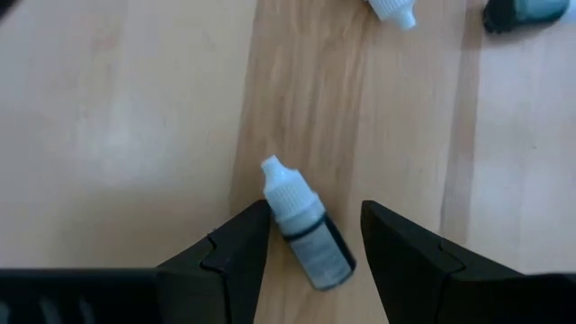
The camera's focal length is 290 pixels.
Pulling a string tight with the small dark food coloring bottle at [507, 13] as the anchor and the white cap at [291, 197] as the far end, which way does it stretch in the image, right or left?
left

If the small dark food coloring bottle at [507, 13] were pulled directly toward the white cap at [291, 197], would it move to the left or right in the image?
left

